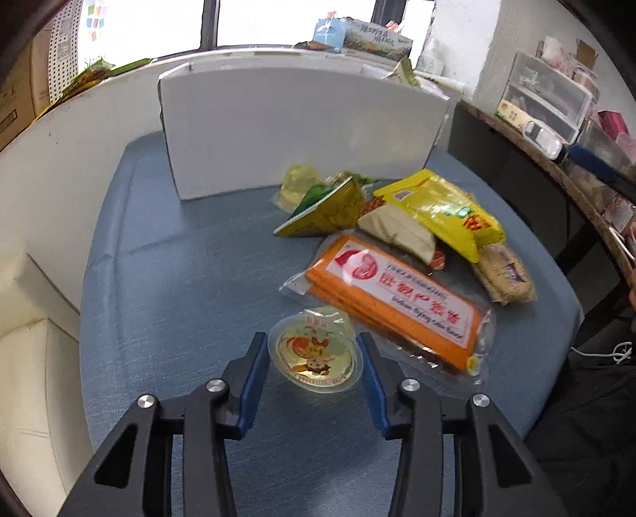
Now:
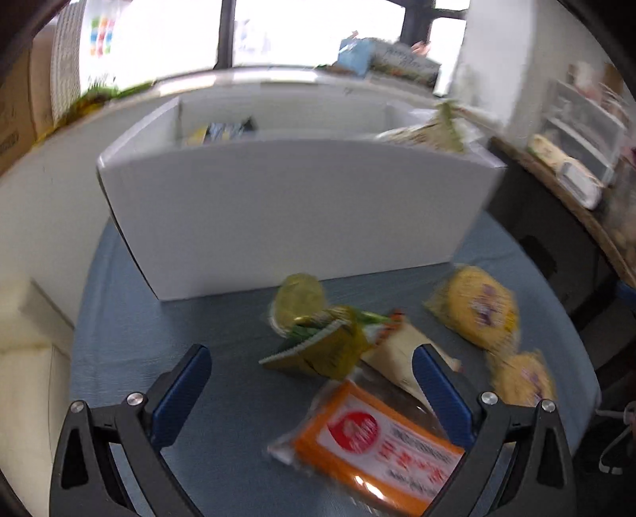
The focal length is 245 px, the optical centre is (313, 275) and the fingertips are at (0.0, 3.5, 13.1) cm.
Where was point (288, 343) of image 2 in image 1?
[304, 206]
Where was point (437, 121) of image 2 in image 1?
[398, 71]
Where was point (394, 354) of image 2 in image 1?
[383, 217]
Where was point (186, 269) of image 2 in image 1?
[210, 166]
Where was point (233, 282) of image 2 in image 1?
[246, 179]
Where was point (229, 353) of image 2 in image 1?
[245, 226]
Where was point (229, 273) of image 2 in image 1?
[244, 170]
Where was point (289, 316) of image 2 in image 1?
[294, 196]
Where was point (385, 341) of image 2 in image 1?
[375, 210]
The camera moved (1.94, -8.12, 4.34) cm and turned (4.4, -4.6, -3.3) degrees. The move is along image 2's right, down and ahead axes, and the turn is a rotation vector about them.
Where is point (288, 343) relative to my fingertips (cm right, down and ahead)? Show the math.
In image 1: (304, 206)
Lens distortion: small
Without the rotation = (304, 206) rotated by (-4.4, 4.6, 3.3) degrees = (327, 226)
Disparity in y = 226 - 343 = -117 px
Pixels from centre = 226 - 275 = -49 px
Depth = (focal length * move down - pixels from centre * move ahead) / disparity = (245 * (-8.12) - (-49) * 4.34) / (-117) = (-1989.4 - (-212.66)) / (-117) = -1776.74 / (-117) = 15.2 cm
Right of the camera = (x - centre x) * depth / focal length = (288 - 313) * 15.2 / 245 = -1.6 cm
Down from the camera = (y - centre y) * depth / focal length = (343 - 275) * 15.2 / 245 = 4.2 cm
Offset = (right, down, depth) - fingertips = (-1.6, 4.2, 15.2) - (0.0, 3.5, 13.1) = (-1.6, 0.7, 2.1) cm
If I closed now, would that point be between the fingertips? no
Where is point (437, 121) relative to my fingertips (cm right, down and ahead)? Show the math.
In image 1: (398, 71)
Lens distortion: too large to triangulate
Depth by eye ≈ 15.9 cm
Right of the camera ≈ 10.6 cm
Down from the camera ≈ -13.1 cm
Offset = (right, down, depth) - fingertips = (10.6, -13.1, 15.9) - (0.0, 3.5, 13.1) = (10.6, -16.6, 2.8) cm
If I closed now, would that point be between the fingertips? no
